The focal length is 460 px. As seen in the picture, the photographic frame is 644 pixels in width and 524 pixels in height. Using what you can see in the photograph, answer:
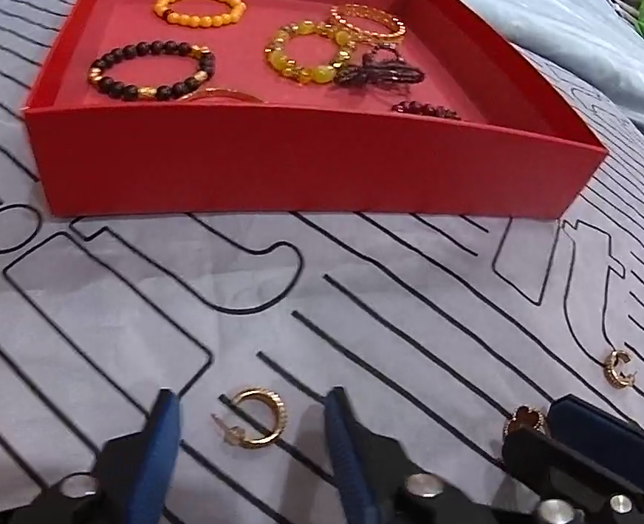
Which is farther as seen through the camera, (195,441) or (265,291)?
(265,291)

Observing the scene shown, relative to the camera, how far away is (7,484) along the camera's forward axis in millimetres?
91

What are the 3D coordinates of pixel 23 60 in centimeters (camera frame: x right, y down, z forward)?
(-16.9, -12.2, 20.4)

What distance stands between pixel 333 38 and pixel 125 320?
23.9cm

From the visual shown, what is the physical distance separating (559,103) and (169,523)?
0.825 ft

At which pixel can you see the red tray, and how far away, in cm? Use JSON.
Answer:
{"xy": [309, 173], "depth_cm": 15.7}

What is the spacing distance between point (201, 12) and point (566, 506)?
0.32 metres

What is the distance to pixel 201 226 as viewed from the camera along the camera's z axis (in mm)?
160

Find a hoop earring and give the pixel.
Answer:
[252, 428]

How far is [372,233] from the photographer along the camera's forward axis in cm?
17.9

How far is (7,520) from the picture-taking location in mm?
59

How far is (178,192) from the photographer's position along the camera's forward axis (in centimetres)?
15.1

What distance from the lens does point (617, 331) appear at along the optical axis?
187mm

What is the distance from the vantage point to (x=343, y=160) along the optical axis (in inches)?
6.11

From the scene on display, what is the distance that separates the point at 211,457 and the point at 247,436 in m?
0.01

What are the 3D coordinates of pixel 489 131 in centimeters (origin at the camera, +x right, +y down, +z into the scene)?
(6.3, -4.8, 15.7)

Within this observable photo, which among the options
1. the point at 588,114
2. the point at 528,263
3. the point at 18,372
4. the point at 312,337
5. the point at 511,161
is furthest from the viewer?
the point at 588,114

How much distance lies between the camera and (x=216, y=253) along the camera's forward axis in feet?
0.51

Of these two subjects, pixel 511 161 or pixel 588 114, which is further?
pixel 588 114
